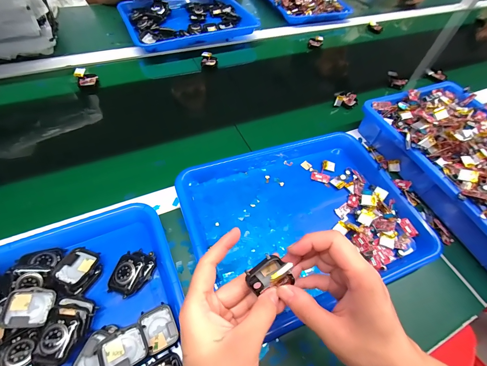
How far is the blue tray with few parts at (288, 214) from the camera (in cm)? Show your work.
Opposite edges: (195, 257), (414, 207)
Physical size ≈ 33.8 cm
Size in pixels = √((414 − 195)² + (257 − 207)²) = 225 px
Focal length ≈ 250 px
Depth = focal length × physical size / size in pixels = 250 × 33.8 / 225 = 37.6 cm
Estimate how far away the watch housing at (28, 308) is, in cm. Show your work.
Opposite edges: (3, 307), (53, 307)
Physical size ≈ 5.4 cm
Size in pixels = 53 − 3 = 50 px
Depth = focal length × physical size / size in pixels = 250 × 5.4 / 50 = 27.0 cm
